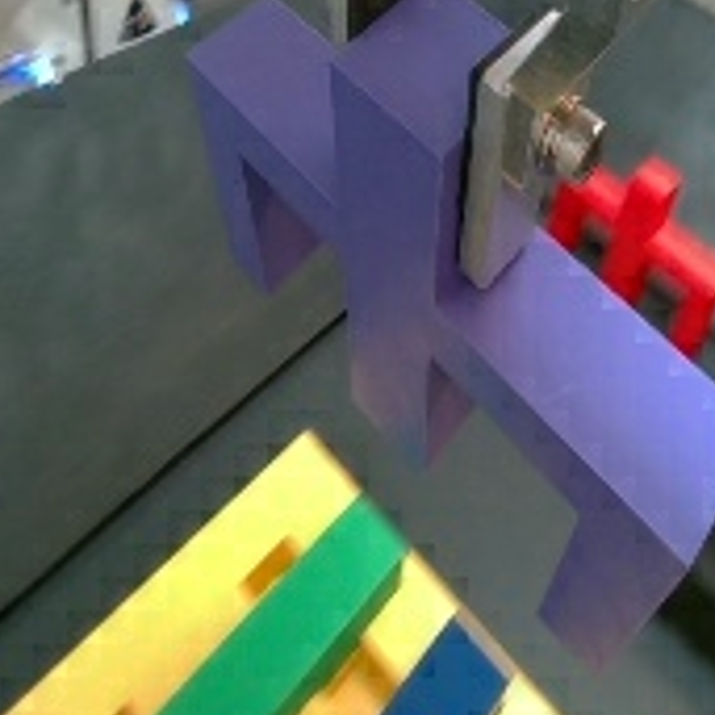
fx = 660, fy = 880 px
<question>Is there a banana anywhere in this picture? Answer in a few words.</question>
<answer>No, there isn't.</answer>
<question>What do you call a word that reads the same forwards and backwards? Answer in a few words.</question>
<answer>A palindrome</answer>
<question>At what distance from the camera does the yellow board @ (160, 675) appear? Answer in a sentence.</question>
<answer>Its depth is about 343 millimeters.</answer>
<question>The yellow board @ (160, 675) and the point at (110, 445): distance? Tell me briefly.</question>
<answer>Looks like 142 millimeters.</answer>
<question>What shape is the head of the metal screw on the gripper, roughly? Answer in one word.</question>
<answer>Round</answer>
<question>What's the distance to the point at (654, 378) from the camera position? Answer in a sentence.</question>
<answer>The camera is 135 millimeters from the point at (654, 378).</answer>
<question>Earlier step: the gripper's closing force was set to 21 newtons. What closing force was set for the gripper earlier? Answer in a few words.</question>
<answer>21 newtons</answer>
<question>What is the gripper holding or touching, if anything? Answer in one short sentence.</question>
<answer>The gripper is holding a purple block with several prongs.</answer>
